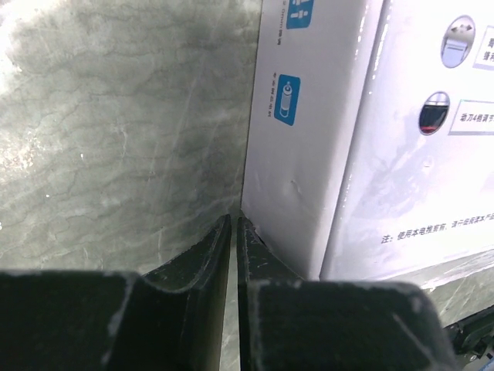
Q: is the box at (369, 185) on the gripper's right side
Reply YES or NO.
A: YES.
